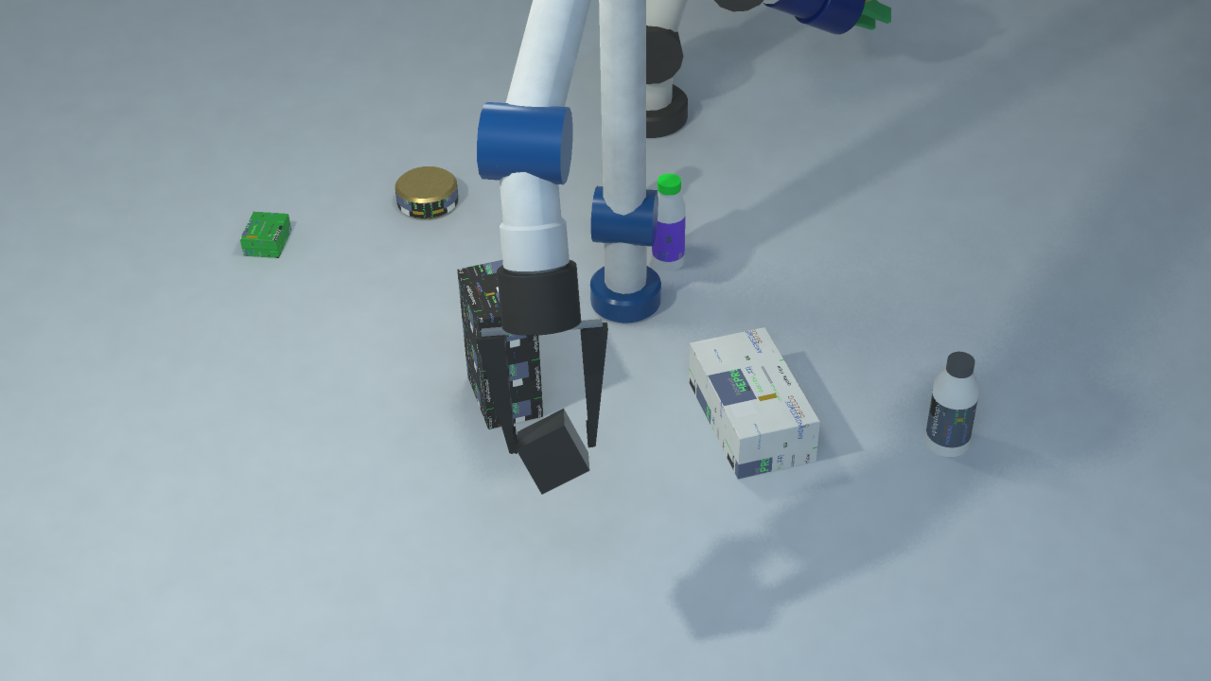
The segment joining the can at (x=427, y=192) and the bottle at (x=670, y=224) has a length of 0.35 metres.
The distance of the spot at pixel (x=636, y=241) from the spot at pixel (x=665, y=228) is about 0.12 metres.
Seen from the camera, of the spot at pixel (x=1089, y=30) and the bottle at (x=670, y=224) the further one is the spot at pixel (x=1089, y=30).
The estimated depth of the box at (x=753, y=403) from the camera is 1.78 metres.
The estimated depth of the can at (x=427, y=192) from the camera is 2.15 metres.
